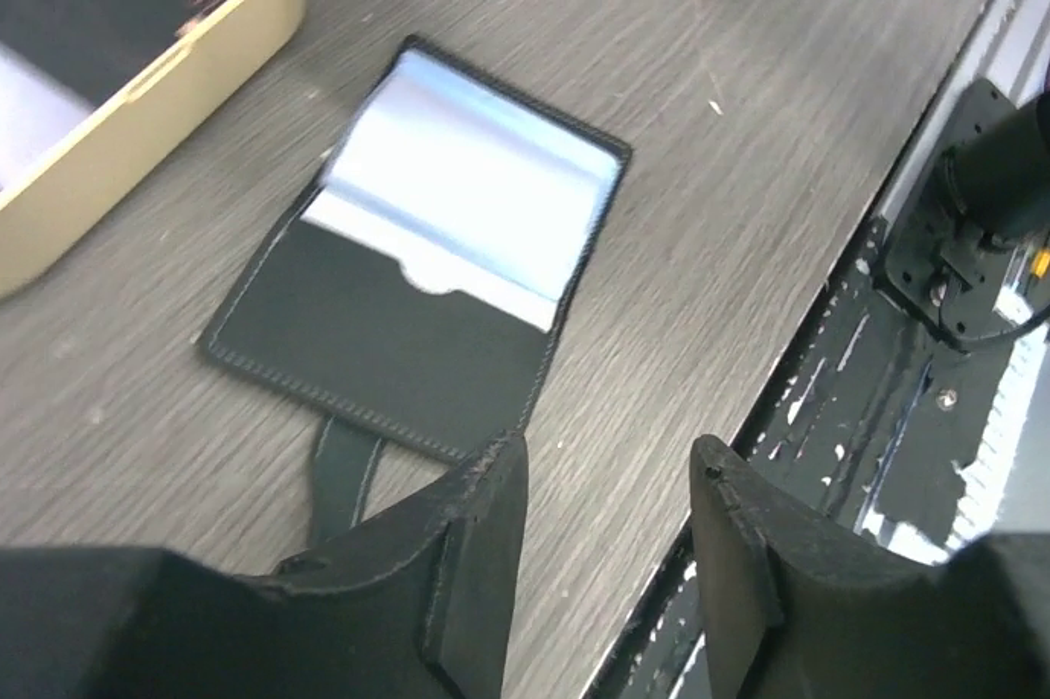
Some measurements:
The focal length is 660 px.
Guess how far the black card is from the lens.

0.224 m

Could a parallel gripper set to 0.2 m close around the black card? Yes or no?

yes

